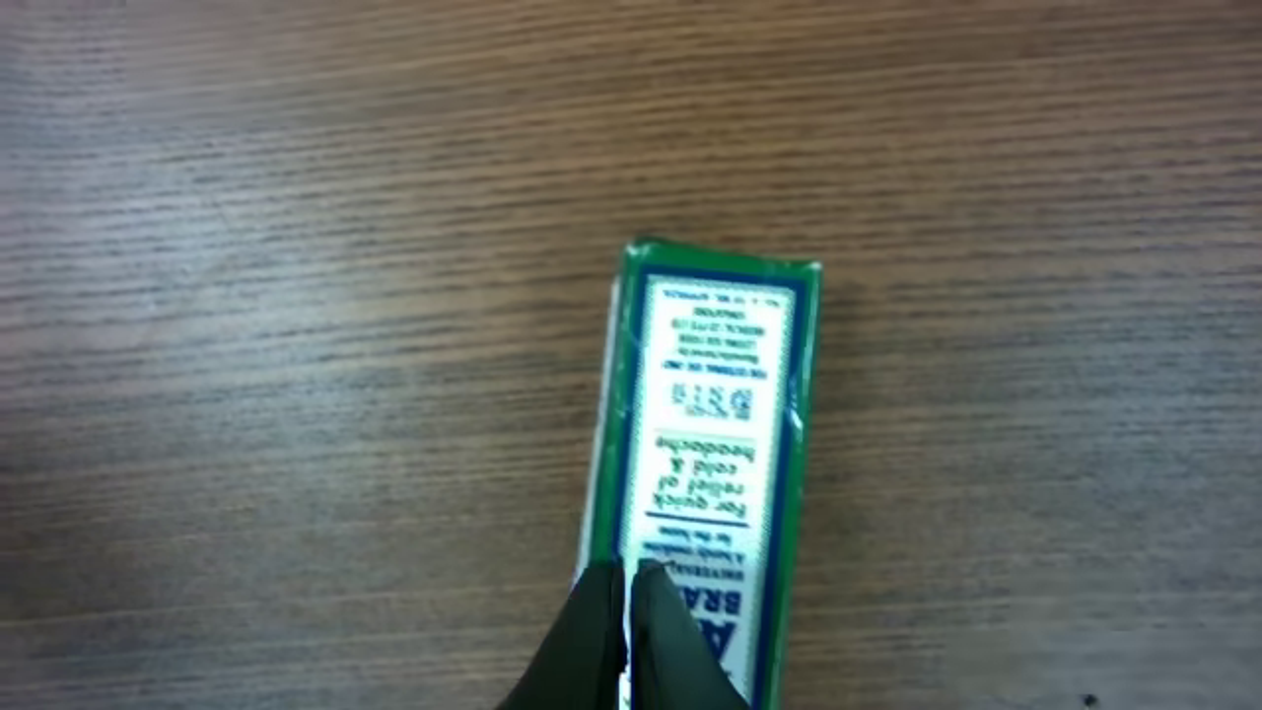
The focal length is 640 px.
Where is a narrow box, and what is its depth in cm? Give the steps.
Position in the image: (699, 462)
Edge pixels: (595, 461), (800, 485)
Size in the image = sqrt((800 - 595)^2 + (485 - 461)^2) = 206 px
Real size ≈ 3.3 cm
Distance from the camera = focal length * real size / size in the image = 640 * 3.3 / 206 = 10.3 cm
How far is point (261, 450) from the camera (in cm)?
13.2
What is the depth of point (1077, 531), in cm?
12.8
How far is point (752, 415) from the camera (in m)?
0.102
